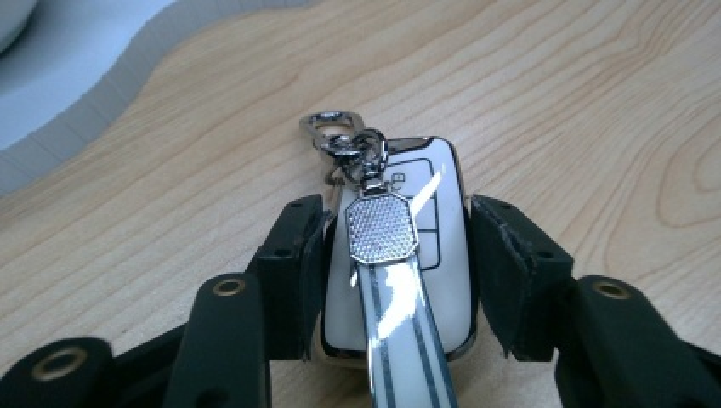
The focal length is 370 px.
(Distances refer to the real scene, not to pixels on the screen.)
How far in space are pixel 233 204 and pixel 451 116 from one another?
0.086m

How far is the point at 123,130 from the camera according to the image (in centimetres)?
13.8

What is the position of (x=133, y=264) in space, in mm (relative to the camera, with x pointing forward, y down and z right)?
(113, 19, -70)

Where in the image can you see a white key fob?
(442, 204)

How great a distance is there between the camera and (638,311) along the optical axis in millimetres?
60

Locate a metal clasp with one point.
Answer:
(332, 130)

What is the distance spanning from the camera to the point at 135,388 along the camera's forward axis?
6.0 centimetres

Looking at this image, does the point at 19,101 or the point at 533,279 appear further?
the point at 19,101

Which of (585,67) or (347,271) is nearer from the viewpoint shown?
(347,271)

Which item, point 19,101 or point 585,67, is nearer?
point 19,101

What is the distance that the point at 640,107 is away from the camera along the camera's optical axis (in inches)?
5.58

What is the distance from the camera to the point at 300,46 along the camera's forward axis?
15.9 centimetres

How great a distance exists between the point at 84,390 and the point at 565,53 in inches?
7.33

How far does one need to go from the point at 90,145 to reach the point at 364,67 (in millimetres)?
108

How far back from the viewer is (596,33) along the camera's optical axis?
6.36 inches

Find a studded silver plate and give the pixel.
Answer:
(380,225)

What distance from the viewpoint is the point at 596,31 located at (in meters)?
0.162

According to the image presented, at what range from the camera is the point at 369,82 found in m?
0.149

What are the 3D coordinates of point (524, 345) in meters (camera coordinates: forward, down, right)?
(0.075, 0.029, 0.034)
